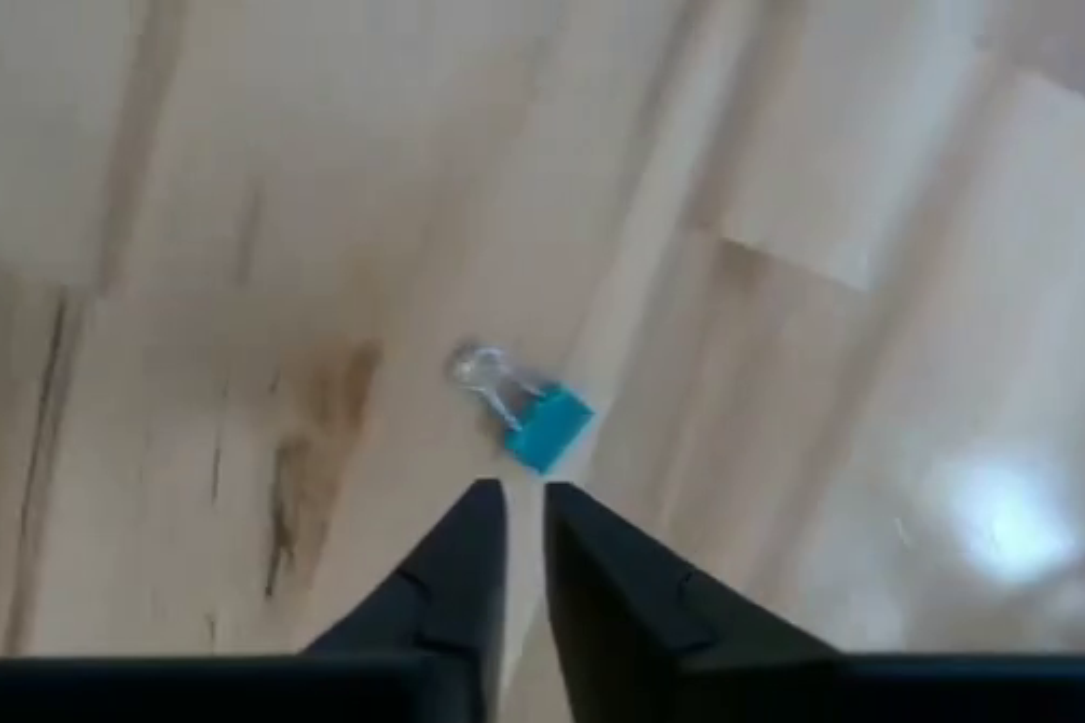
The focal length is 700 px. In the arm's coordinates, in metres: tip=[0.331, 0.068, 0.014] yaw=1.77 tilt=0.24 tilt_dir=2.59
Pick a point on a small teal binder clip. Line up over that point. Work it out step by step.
Small teal binder clip: pixel (542, 411)
Going straight down, the gripper lands at: (501, 463)
Error right in the picture ≈ 0.007 m
Error up in the picture ≈ 0.011 m
Picture right, in the arm's axes = (cos(yaw), sin(yaw)) = (cos(1.77), sin(1.77)) = (-0.198, 0.980)
Picture up, in the arm's axes = (-sin(yaw), cos(yaw)) = (-0.980, -0.198)
Move = error right × picture right + error up × picture up = 0.007 × (-0.198, 0.980) + 0.011 × (-0.980, -0.198) = (-0.012, 0.005) m
Goal = tip + move = (0.331, 0.068) + (-0.012, 0.005) = (0.319, 0.073) m
Distance to move = √((-0.012)² + 0.005²) = 0.013 m
Lined up before the move (within 0.02 m)? 0.013 < 0.02, so yes
